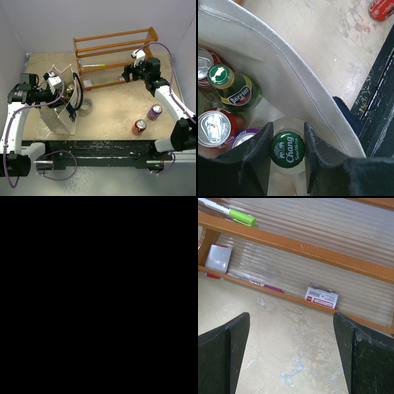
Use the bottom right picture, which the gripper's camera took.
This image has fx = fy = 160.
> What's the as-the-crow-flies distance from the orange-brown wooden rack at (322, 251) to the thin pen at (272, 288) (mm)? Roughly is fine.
Best guess: 174 millimetres.
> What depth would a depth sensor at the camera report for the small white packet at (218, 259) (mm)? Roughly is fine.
It's roughly 383 millimetres from the lens.
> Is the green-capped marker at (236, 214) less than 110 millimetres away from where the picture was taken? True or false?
false
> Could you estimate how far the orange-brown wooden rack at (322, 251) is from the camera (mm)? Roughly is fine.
I'd estimate 231 millimetres.
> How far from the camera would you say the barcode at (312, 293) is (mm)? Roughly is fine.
Close to 357 millimetres.
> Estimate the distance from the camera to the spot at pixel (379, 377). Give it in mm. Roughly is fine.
It's roughly 72 millimetres from the lens.
